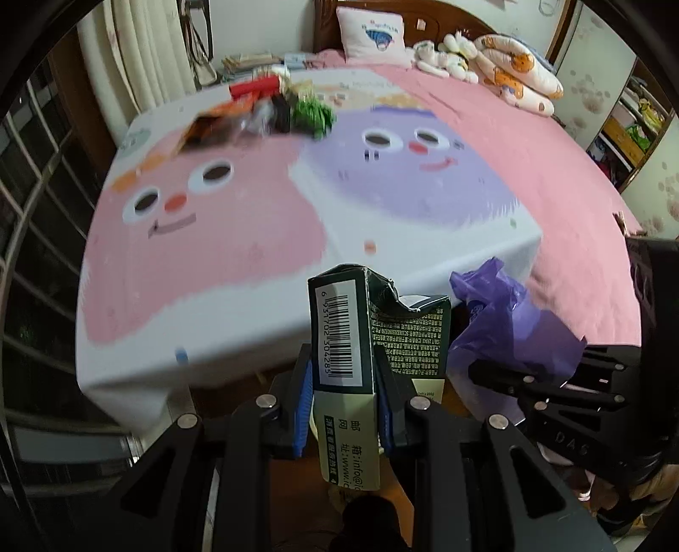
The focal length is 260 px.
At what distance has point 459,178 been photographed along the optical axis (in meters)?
0.337

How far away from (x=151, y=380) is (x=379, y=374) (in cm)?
24.3

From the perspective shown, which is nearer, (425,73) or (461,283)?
(461,283)

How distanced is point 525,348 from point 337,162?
12.06 inches

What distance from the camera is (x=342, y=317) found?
97 mm

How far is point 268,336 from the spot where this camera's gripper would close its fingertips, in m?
0.112

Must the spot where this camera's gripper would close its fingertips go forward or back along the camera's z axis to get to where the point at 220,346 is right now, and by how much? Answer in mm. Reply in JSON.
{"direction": "forward", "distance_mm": 82}

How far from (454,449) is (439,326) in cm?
8.8

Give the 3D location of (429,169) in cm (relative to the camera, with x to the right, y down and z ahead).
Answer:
(13.2, -17.0, 33.7)

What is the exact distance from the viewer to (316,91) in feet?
1.447

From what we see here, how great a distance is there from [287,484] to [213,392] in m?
0.390

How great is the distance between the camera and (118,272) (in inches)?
9.07

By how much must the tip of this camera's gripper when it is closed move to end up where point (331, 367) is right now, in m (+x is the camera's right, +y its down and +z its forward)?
(-0.002, -0.005, -0.035)

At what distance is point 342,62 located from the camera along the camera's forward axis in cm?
87.7

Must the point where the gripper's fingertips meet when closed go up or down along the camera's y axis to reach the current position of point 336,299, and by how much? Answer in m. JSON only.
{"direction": "up", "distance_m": 0.030}

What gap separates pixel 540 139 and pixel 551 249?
0.892 metres

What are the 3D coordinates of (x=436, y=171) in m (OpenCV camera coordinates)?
(0.144, -0.169, 0.337)

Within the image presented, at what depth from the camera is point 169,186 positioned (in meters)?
0.291

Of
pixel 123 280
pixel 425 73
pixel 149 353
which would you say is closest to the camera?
pixel 149 353

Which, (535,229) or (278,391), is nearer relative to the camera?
(278,391)

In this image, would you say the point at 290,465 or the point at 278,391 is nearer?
the point at 278,391

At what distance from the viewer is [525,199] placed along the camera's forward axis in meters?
0.563

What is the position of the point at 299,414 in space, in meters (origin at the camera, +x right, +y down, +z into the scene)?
(-0.012, 0.040, 0.076)

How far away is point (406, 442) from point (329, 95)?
57.3 cm

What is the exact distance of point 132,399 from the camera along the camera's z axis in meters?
0.234

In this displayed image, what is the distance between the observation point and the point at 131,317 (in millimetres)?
210

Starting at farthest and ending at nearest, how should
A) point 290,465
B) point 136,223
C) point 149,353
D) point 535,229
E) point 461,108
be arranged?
point 461,108 > point 290,465 > point 535,229 > point 136,223 > point 149,353
